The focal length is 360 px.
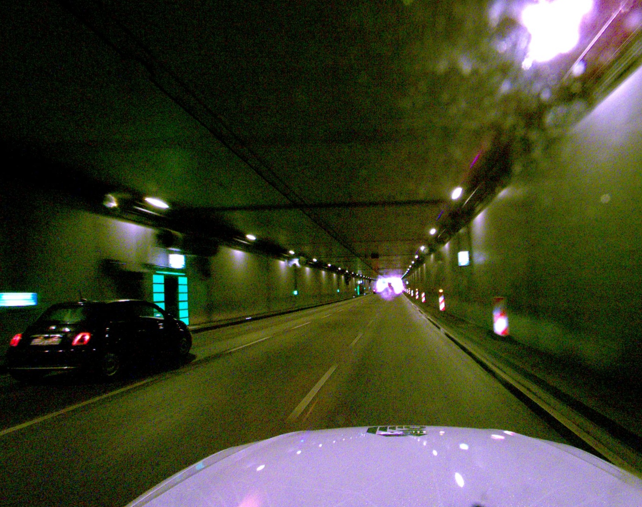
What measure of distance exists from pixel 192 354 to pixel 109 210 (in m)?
6.41

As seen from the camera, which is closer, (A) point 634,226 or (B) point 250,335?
(A) point 634,226

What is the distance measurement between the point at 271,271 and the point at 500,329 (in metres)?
21.1

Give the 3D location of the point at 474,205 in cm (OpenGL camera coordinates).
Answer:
(594, 185, -1333)

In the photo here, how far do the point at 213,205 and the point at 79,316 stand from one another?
29.4 feet

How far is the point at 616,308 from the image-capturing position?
4430 mm

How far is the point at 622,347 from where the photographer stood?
14.0 feet

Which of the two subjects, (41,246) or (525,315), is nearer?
(525,315)

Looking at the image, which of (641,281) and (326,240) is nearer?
(641,281)

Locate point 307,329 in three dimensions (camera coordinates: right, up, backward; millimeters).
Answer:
(-462, -3162, -15305)

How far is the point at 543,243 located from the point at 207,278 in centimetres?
1604

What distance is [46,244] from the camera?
448 inches

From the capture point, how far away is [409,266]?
56277 millimetres

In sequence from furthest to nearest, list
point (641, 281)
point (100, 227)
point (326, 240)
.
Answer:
point (326, 240), point (100, 227), point (641, 281)

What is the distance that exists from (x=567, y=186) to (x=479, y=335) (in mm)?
5712

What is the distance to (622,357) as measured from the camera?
13.9ft

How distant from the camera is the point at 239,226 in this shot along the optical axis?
20216 millimetres

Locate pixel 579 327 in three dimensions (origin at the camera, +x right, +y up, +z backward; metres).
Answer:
(4.44, -1.23, -5.43)

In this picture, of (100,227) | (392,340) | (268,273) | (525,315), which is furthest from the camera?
(268,273)

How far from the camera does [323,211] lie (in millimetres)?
16718

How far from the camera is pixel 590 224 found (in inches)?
203

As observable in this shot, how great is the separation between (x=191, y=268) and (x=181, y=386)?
12186 mm

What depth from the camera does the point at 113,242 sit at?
1371 centimetres
